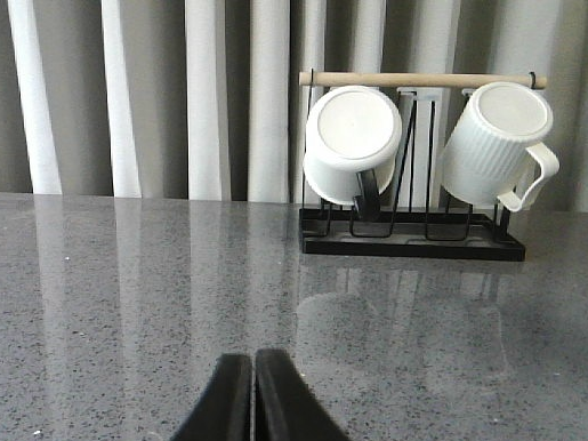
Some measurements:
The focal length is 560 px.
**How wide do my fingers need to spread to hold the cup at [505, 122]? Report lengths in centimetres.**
9.4 centimetres, roughly.

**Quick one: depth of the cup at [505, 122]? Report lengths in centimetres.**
50.0 centimetres or so.

